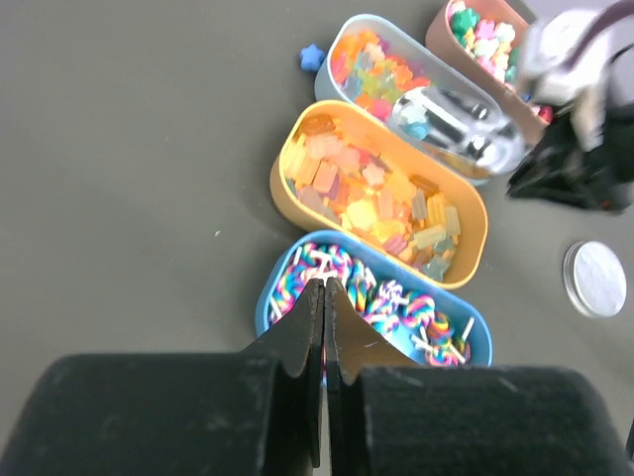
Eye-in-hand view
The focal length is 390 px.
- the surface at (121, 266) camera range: 10.6 inches
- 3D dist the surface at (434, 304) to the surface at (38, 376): 11.3 inches
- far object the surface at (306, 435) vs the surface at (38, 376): the surface at (38, 376)
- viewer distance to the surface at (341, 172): 12.8 inches
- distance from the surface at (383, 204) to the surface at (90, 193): 9.1 inches
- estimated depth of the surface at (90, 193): 10.7 inches
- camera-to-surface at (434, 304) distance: 12.7 inches
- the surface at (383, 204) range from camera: 13.6 inches
